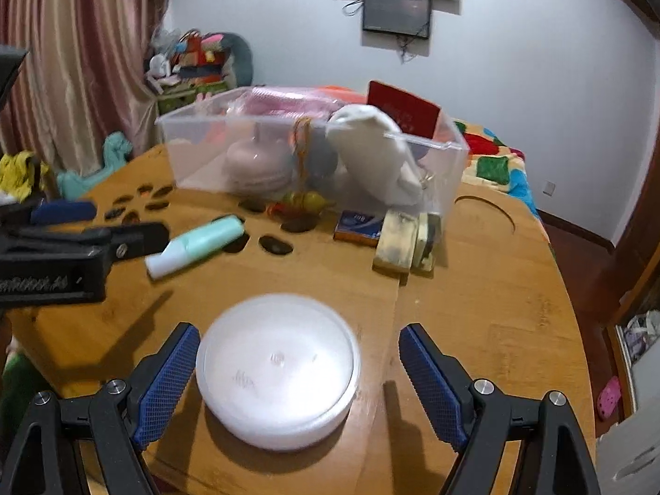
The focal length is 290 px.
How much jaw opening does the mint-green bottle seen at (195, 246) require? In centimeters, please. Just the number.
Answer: 2.2
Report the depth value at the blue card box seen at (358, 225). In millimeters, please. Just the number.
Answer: 201
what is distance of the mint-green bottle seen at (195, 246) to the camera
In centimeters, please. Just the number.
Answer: 17.9
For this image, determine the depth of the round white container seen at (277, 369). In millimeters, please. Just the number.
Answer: 97
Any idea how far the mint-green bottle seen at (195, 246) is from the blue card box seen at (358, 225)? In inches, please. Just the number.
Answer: 4.4
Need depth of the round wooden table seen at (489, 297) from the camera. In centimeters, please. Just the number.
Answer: 16.1
